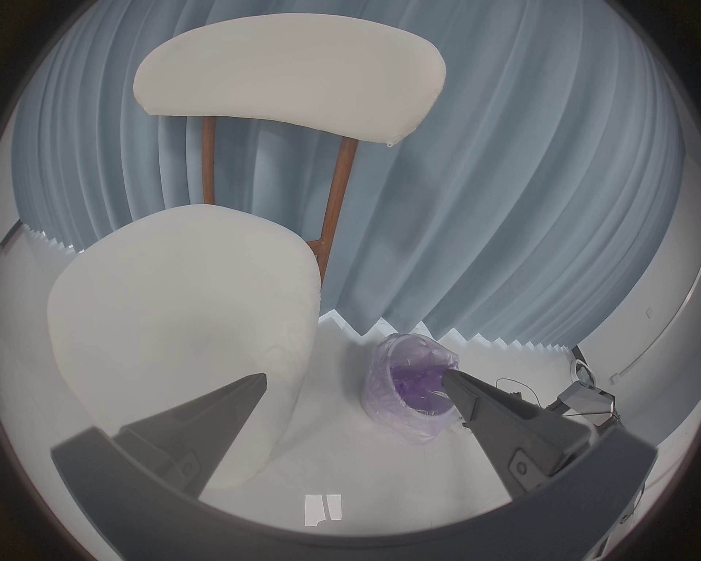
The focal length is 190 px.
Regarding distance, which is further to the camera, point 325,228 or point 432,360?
point 432,360

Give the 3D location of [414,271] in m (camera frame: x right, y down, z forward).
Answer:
(0.215, -0.030, 0.609)

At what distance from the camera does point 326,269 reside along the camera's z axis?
45.8cm

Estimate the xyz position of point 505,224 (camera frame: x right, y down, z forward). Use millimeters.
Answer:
(492, -178, 481)

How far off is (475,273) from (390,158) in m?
0.488

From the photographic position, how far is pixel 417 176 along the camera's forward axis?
373 millimetres

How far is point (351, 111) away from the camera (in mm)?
181

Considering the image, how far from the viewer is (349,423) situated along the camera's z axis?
1.588 feet

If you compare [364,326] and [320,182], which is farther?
[364,326]

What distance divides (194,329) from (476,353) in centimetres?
110.6

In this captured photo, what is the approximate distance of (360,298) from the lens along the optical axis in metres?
0.630

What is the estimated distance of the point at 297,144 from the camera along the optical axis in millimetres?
365

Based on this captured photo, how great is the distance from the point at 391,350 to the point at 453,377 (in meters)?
0.383

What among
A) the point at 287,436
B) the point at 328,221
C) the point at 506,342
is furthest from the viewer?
the point at 506,342

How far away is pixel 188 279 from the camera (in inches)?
7.28

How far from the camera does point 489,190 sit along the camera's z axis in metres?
0.377

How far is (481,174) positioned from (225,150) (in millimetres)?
618

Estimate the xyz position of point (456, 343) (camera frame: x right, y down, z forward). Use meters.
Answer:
(0.532, 0.317, 0.840)

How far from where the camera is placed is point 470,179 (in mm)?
402

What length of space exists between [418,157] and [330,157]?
0.662ft

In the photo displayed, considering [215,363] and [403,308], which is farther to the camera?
[403,308]

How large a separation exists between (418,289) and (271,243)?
502 mm

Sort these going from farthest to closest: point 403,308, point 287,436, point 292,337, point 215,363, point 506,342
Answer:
point 506,342 → point 403,308 → point 287,436 → point 292,337 → point 215,363
